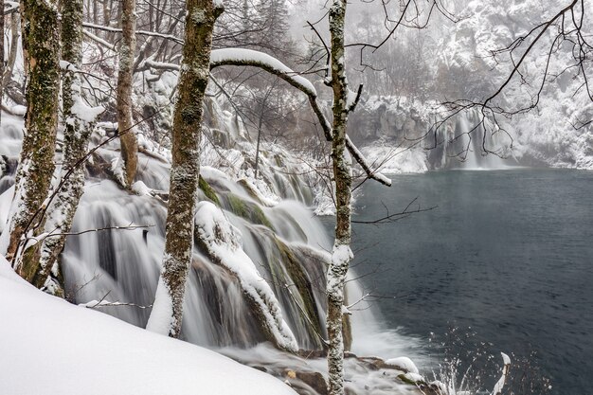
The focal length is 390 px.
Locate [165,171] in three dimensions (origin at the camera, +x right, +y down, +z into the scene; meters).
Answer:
(-2.89, -0.56, 8.62)

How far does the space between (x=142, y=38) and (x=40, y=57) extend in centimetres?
1376

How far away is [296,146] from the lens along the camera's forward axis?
26375 mm

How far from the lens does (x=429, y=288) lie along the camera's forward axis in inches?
586

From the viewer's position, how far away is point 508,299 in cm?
1369

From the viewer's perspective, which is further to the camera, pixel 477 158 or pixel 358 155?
pixel 477 158

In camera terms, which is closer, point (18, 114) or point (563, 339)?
point (18, 114)

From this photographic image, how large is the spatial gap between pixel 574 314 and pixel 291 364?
11.4 meters

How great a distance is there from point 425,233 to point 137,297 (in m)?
18.0

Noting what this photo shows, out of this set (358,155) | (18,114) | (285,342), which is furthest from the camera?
(18,114)

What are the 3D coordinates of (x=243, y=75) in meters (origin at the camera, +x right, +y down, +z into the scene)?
(-3.92, -9.10, 29.17)

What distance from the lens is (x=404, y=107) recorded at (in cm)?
5681

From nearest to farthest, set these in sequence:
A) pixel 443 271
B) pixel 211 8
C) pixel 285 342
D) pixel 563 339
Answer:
pixel 211 8 → pixel 285 342 → pixel 563 339 → pixel 443 271

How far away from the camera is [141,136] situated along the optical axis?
36.0 feet

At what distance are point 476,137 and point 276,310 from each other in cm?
5616

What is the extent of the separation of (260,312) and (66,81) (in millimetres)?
4198

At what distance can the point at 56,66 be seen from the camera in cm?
305

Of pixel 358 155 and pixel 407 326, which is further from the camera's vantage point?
pixel 407 326

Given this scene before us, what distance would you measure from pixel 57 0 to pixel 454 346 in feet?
38.4

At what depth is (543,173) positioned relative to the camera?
45.9 meters

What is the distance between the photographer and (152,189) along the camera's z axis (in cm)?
753

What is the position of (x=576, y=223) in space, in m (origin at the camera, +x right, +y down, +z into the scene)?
(15.80, 1.44, 22.11)

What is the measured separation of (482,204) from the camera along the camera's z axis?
2783 cm
